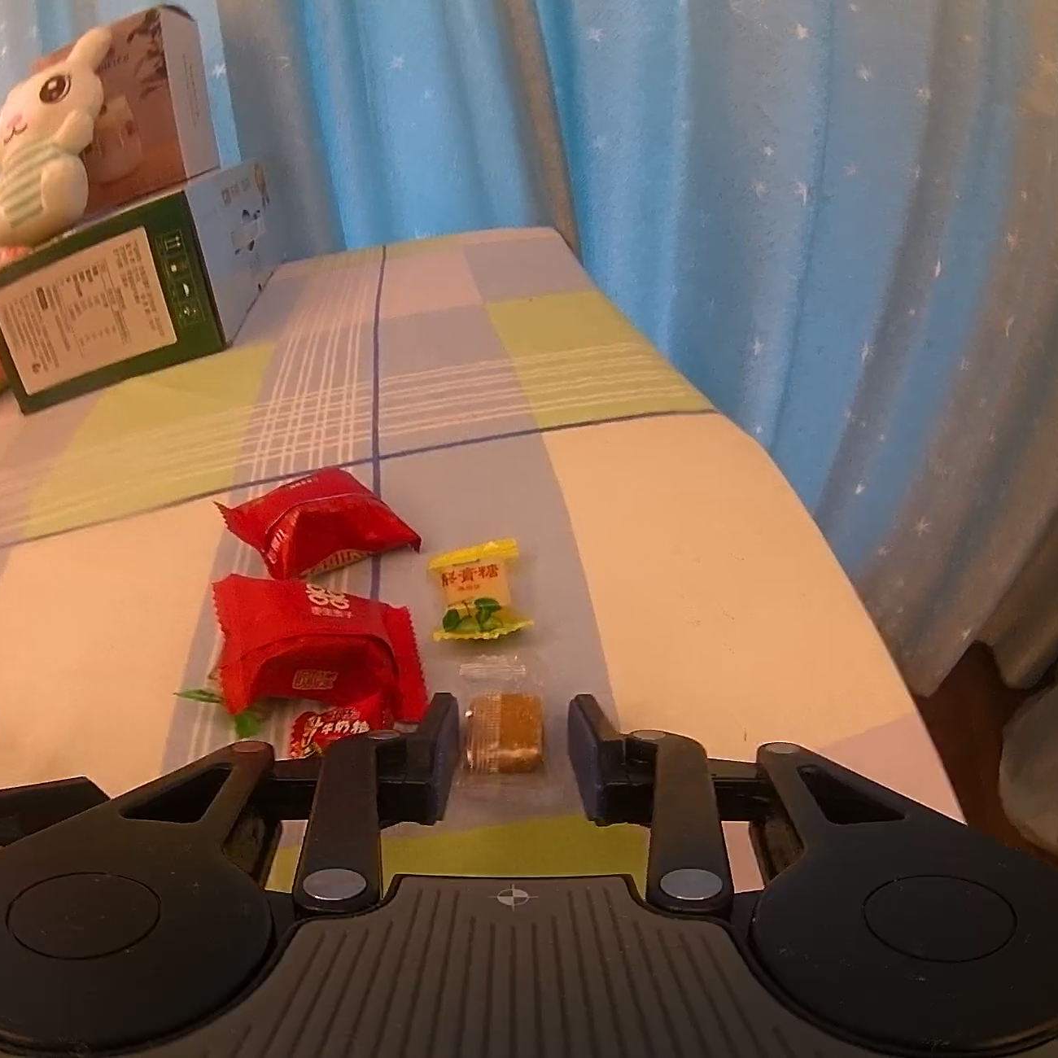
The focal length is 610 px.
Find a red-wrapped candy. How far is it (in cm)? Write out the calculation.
Position in the image: (316, 523)
Edge pixels: (307, 476), (330, 570)
Apparent size = sqrt((330 - 307)^2 + (570 - 476)^2) = 97 px
Real size: about 3.6 cm
Distance from the camera = focal length * real size / apparent size = 610 * 3.6 / 97 = 22.6 cm
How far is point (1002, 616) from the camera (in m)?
0.92
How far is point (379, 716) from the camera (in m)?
0.17
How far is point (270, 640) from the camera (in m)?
0.16
